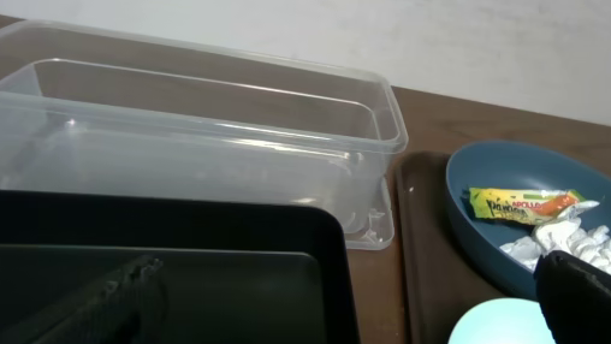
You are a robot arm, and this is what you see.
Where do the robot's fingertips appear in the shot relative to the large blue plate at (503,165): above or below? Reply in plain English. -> In the shot, the robot's fingertips are below the large blue plate at (503,165).
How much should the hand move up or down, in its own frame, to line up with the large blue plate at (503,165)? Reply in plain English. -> Move 0.141 metres down.
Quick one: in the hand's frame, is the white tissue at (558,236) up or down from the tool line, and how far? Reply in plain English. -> It's 0.157 metres down in the gripper's frame.
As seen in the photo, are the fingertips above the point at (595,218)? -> Nope.
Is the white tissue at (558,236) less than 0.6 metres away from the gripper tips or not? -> yep
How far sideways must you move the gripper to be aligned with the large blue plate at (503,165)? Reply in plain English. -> Should be 0.165 metres right.
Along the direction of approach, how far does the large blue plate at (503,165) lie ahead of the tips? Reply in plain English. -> Close to 0.292 metres.
